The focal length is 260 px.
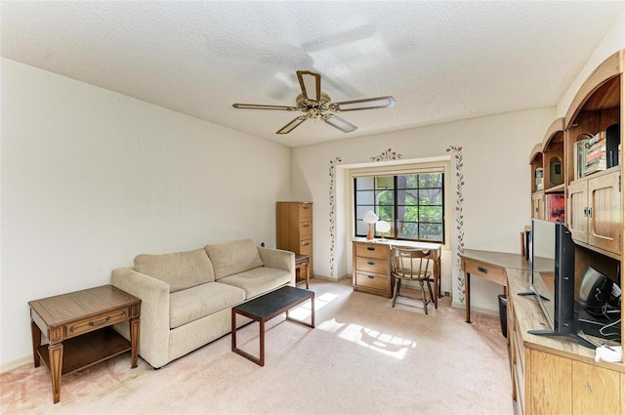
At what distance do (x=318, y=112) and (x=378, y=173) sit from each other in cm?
253

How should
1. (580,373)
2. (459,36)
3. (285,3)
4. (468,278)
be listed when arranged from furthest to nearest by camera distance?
1. (468,278)
2. (459,36)
3. (285,3)
4. (580,373)

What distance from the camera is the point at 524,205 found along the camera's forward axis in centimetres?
300

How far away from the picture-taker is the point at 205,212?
346cm

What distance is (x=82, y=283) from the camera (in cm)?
237

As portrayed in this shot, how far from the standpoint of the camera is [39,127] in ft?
7.05

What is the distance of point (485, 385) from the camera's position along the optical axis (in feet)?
6.21

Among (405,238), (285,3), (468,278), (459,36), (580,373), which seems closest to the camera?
(580,373)

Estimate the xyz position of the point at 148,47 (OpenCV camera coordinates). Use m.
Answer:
(-1.14, -1.12, 1.80)

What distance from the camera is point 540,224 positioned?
1.74 m

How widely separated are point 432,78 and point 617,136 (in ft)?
4.58

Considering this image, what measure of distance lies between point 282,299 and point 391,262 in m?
1.88

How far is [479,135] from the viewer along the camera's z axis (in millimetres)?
3219

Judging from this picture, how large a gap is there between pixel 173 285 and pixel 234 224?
134cm

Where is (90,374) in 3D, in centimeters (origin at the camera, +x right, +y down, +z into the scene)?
(-174, 131, 202)

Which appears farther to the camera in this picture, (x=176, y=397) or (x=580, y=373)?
(x=176, y=397)

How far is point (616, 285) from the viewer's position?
136 centimetres

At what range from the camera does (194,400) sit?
5.77 ft

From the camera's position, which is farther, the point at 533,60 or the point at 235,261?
the point at 235,261

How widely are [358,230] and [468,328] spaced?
2.38 m

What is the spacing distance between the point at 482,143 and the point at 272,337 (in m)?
3.34

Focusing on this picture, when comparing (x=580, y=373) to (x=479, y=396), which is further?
(x=479, y=396)

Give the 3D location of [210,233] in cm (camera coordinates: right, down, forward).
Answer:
(-139, 36, 353)
